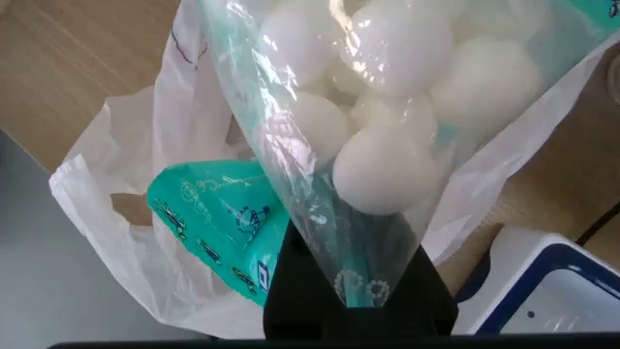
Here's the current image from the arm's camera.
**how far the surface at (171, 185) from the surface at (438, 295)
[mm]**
About 86 millimeters

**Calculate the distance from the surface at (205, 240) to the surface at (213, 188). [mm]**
About 20 millimeters

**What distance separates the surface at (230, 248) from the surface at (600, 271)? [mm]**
About 215 millimeters

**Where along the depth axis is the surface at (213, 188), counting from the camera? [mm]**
About 108 millimeters

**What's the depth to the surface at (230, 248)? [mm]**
About 114 millimeters

